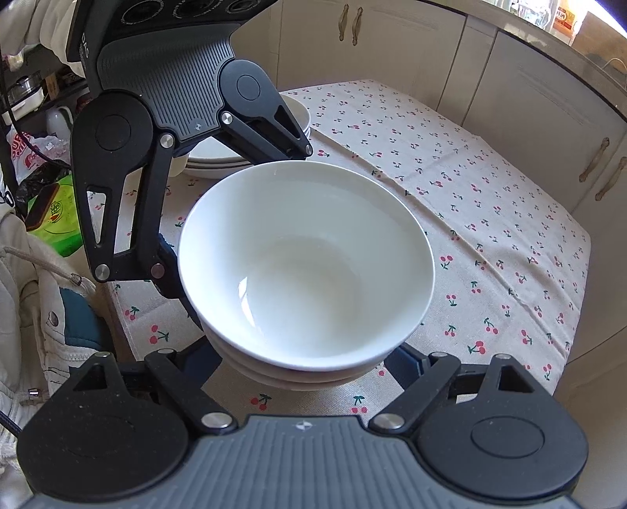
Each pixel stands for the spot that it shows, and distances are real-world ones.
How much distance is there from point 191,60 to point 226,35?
0.094 ft

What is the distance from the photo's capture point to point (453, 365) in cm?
8.5

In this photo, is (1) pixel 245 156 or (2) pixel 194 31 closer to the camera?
(2) pixel 194 31

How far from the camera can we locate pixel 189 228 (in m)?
0.114

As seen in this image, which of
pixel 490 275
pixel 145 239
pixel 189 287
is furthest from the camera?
pixel 490 275

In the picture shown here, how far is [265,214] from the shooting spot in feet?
0.479

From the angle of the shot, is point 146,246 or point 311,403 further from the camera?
point 311,403

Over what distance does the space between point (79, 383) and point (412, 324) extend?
0.367 feet

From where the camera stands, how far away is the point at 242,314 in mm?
135

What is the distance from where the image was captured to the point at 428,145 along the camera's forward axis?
379 mm

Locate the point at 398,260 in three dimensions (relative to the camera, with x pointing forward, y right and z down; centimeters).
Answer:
(13.0, 4.4, -0.4)

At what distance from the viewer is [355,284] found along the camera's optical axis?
14.5 centimetres

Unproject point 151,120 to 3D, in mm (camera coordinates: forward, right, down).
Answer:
(111, -71, -70)

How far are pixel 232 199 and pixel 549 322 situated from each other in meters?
0.312

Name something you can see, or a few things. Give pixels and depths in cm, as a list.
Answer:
- green bag (55, 219): 51.7 cm

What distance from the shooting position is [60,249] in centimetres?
47.1

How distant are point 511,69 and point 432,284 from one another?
720mm

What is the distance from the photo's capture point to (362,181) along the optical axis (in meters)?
0.142
